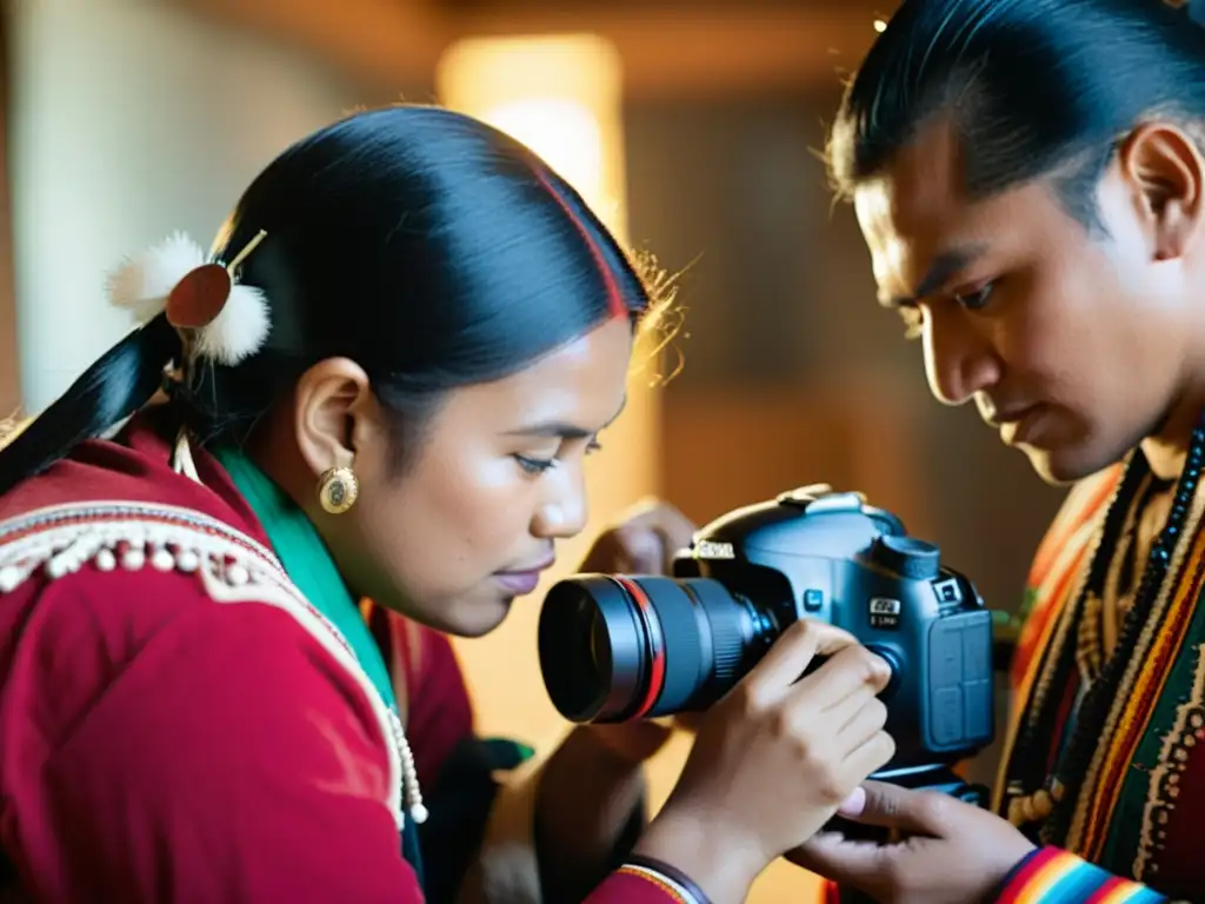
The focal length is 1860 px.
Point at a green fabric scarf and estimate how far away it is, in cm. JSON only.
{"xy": [318, 587], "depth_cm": 86.3}
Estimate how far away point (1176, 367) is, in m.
0.89
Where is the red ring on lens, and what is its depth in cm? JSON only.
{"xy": [652, 645], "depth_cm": 84.0}
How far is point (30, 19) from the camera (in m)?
1.07
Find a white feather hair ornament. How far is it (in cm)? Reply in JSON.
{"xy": [194, 298], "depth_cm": 83.3}
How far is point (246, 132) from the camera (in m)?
1.29
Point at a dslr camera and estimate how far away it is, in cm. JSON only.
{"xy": [770, 595], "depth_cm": 88.9}
